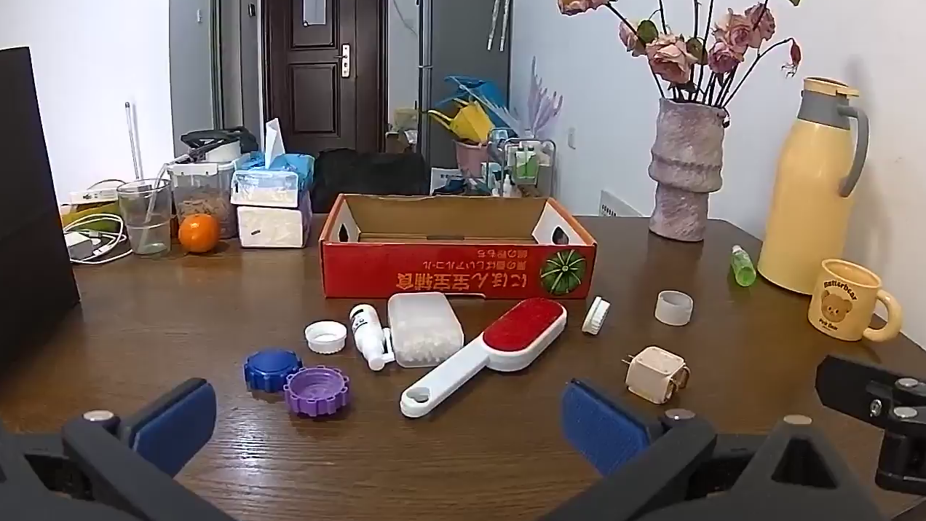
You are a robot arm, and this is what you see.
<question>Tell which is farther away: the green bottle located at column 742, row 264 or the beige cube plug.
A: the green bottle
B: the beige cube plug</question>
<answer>A</answer>
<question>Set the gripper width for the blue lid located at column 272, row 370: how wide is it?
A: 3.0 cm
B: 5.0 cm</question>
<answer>B</answer>
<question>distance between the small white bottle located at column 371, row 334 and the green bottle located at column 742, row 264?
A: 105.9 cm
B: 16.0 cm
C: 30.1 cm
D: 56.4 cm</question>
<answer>D</answer>
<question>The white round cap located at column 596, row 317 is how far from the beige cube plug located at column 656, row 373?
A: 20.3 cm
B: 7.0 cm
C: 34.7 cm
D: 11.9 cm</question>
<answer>D</answer>
